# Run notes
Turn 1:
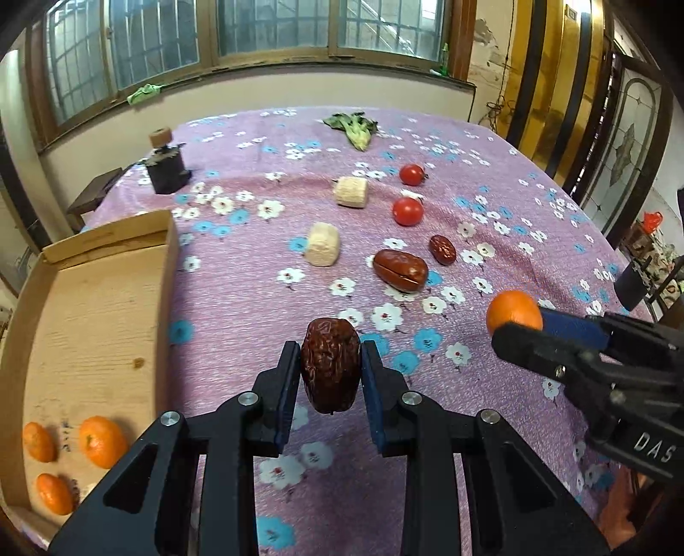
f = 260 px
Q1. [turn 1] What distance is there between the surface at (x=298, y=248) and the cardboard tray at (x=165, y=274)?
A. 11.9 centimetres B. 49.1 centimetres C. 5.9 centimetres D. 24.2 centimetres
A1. A. 11.9 centimetres

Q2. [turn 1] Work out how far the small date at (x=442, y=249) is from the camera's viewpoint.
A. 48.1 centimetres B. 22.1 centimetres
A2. B. 22.1 centimetres

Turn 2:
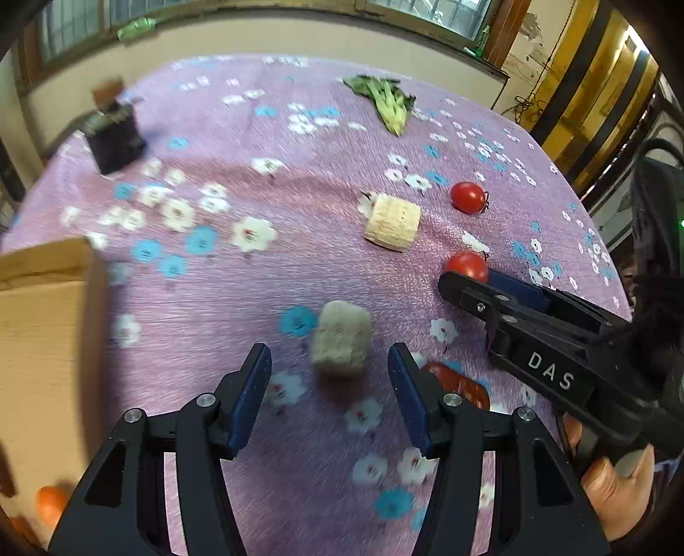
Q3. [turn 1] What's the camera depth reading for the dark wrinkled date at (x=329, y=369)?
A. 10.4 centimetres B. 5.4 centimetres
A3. A. 10.4 centimetres

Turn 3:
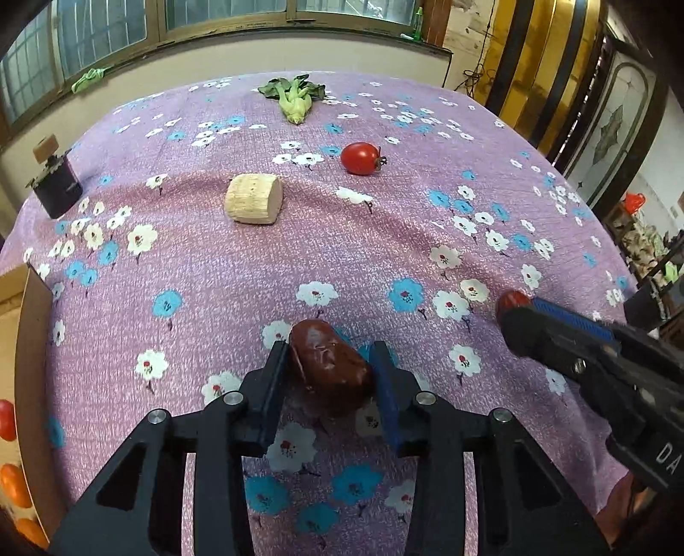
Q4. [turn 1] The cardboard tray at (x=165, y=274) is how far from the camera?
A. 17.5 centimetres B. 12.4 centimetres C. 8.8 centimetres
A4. A. 17.5 centimetres

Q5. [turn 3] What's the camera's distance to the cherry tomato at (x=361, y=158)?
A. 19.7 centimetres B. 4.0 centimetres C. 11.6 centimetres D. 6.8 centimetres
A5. A. 19.7 centimetres

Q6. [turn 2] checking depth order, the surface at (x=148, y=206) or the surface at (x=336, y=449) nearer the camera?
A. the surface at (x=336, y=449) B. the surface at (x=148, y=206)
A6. A. the surface at (x=336, y=449)

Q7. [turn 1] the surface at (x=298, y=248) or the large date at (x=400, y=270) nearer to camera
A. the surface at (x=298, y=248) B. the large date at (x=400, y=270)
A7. B. the large date at (x=400, y=270)

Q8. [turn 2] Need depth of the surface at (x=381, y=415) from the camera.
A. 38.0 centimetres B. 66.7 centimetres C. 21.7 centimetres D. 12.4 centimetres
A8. D. 12.4 centimetres

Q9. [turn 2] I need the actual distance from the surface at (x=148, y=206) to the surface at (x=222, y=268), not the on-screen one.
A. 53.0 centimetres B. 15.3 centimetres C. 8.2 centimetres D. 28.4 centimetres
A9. C. 8.2 centimetres

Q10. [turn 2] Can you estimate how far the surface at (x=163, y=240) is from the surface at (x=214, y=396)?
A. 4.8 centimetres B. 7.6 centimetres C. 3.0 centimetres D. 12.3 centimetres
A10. D. 12.3 centimetres

